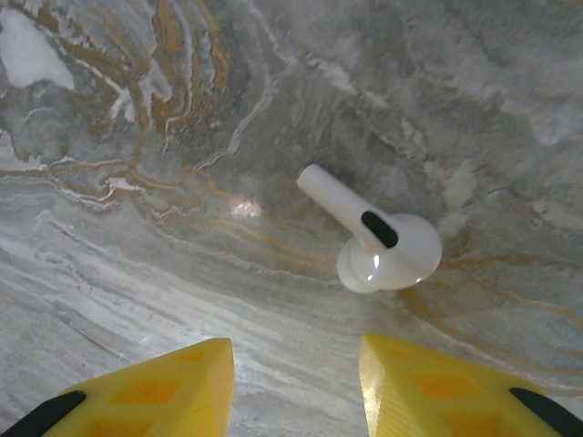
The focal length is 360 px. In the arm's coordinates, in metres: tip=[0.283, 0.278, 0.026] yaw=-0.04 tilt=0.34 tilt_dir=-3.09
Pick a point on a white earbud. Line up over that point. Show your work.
White earbud: pixel (393, 250)
Going straight down, the gripper lands at: (309, 324)
Offset right in the image ≈ 0.020 m
Offset up in the image ≈ 0.031 m
Image right, in the arm's axes = (cos(yaw), sin(yaw)) = (cos(-0.04), sin(-0.04)) = (0.999, -0.040)
Image up, in the arm's axes = (-sin(yaw), cos(yaw)) = (0.040, 0.999)
Move = offset right * image right + offset up * image up = 0.020 * (0.999, -0.040) + 0.031 * (0.040, 0.999) = (0.021, 0.030) m
Goal = tip + move = (0.283, 0.278) + (0.021, 0.030) = (0.304, 0.308) m
Distance to move = sqrt(0.021^2 + 0.030^2) = 0.037 m
Lined up before the move (within 0.02 m)? 0.037 >= 0.02, so no
